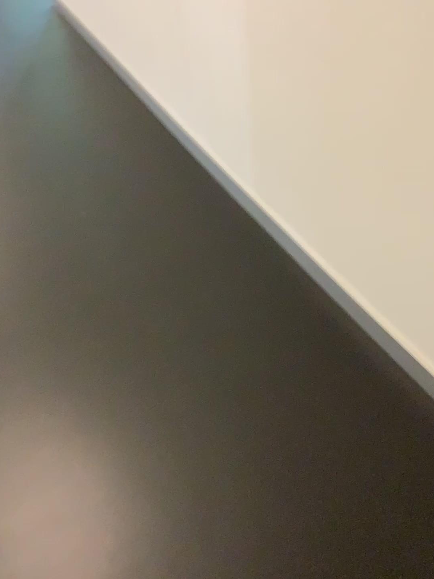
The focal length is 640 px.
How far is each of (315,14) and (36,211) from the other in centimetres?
129

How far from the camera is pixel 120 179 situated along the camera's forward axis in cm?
234

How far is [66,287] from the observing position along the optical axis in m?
1.97

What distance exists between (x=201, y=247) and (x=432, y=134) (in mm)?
989

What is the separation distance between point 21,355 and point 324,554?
38.2 inches

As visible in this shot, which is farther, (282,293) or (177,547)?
(282,293)

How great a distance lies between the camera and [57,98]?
2.83 m

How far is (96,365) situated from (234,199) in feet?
2.52

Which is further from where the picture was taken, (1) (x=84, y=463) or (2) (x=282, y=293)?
(2) (x=282, y=293)

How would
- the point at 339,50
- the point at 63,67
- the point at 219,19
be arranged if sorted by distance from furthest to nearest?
1. the point at 63,67
2. the point at 219,19
3. the point at 339,50

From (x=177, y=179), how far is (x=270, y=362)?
0.91 meters

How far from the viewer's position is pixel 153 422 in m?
1.59

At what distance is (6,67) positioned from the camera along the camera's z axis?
10.2 feet

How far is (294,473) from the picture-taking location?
4.74 ft

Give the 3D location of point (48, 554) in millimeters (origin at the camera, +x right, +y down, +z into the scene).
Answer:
(-359, 564, 1384)

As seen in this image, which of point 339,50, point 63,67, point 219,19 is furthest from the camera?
point 63,67

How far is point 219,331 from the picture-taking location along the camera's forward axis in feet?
5.80

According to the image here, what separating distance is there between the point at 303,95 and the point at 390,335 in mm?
631

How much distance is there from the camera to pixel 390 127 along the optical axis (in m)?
1.25

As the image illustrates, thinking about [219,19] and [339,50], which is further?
[219,19]

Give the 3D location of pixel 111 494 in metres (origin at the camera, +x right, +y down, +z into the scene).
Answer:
(-0.24, 0.46, 1.47)

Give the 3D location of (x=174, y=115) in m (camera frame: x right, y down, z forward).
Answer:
(-0.17, -0.68, 2.48)

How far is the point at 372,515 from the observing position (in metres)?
1.36
